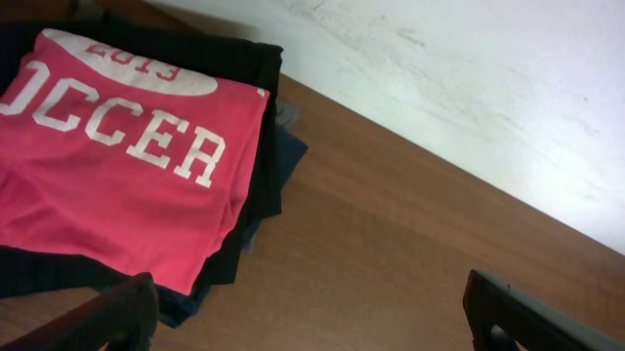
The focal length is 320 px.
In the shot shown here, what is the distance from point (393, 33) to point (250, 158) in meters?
0.219

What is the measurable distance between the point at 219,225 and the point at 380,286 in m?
0.265

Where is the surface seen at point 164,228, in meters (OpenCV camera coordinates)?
(-0.133, 0.046, 0.282)

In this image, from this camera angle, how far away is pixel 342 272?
17.32 inches

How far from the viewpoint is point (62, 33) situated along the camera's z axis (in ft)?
0.925

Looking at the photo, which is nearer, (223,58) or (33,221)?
(33,221)

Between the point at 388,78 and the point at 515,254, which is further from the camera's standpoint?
the point at 515,254

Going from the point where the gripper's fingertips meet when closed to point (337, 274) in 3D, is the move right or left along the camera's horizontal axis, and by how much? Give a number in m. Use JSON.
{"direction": "right", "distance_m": 0.034}

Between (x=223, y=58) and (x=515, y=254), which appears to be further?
(x=515, y=254)

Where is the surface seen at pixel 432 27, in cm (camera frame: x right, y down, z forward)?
(13.1, -16.4, 34.7)

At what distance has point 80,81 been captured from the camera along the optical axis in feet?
0.882

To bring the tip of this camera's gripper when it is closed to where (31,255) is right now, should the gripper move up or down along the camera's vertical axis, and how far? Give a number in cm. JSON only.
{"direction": "down", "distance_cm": 3.6}

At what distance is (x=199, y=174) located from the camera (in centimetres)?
30.2

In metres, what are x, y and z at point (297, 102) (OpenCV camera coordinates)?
(-0.024, -0.113, 0.483)

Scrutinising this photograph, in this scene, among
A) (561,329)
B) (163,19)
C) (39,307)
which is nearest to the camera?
(561,329)

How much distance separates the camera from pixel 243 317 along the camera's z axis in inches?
14.84

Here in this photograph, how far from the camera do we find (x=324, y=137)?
0.485 m

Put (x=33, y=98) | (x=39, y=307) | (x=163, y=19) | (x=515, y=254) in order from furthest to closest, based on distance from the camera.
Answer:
(x=515, y=254) → (x=163, y=19) → (x=39, y=307) → (x=33, y=98)

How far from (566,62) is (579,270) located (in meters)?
0.512

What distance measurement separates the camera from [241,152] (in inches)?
12.88

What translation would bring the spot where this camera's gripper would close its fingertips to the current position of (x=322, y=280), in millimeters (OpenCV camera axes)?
(14, 106, 331)

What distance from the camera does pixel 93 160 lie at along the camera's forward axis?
0.851 feet

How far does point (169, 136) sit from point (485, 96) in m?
0.383

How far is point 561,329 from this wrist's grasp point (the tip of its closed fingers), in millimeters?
60

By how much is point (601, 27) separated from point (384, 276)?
1.219 feet

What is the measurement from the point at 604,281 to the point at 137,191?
882 millimetres

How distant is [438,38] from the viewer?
356mm
